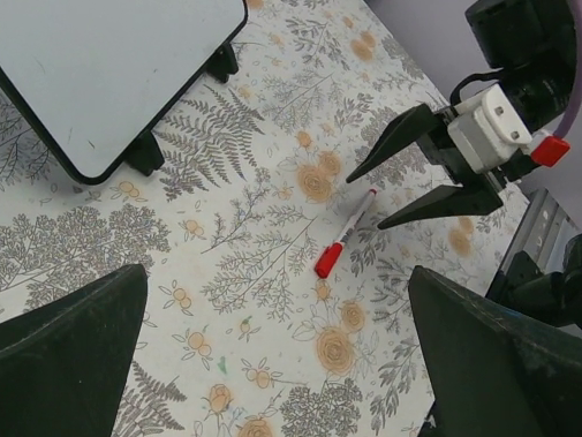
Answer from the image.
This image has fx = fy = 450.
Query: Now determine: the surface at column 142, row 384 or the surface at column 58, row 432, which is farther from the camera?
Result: The surface at column 142, row 384
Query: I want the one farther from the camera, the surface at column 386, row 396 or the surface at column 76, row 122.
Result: The surface at column 386, row 396
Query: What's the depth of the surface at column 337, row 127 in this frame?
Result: 538 mm
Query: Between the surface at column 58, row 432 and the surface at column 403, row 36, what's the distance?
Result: 801 mm
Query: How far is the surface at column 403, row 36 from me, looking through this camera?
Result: 769 mm
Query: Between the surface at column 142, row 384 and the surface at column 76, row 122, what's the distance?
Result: 182 mm
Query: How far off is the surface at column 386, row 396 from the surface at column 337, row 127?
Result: 300 mm
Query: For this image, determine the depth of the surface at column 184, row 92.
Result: 433 mm
